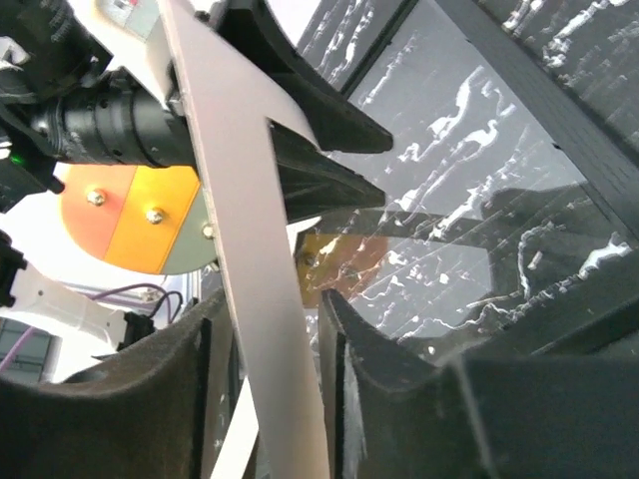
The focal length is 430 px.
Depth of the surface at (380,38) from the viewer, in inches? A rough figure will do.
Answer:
17 in
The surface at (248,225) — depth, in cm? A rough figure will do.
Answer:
13 cm
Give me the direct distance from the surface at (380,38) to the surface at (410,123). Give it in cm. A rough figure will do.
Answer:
13 cm
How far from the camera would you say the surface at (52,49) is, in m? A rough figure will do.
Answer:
0.20 m
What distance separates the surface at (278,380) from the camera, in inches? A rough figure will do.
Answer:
5 in
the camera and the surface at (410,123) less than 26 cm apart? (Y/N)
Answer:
N
